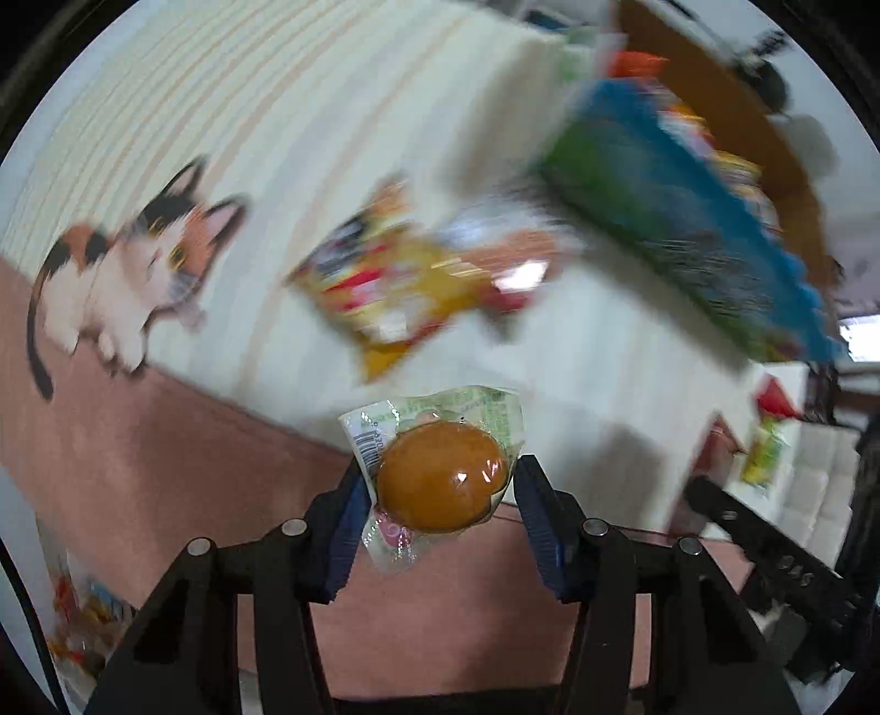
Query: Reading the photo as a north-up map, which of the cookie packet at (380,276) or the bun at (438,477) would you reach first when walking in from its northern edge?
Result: the cookie packet
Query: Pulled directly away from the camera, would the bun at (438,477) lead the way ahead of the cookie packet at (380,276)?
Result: no
